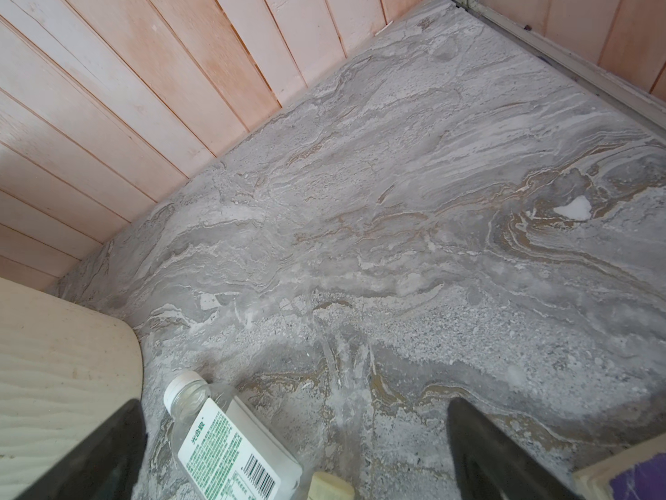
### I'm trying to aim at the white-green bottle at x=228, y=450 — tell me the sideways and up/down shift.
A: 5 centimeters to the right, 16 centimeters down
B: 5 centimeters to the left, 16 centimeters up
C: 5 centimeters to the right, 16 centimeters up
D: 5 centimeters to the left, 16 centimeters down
D: 5 centimeters to the left, 16 centimeters down

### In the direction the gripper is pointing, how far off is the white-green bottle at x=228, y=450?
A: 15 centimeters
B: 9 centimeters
B: 9 centimeters

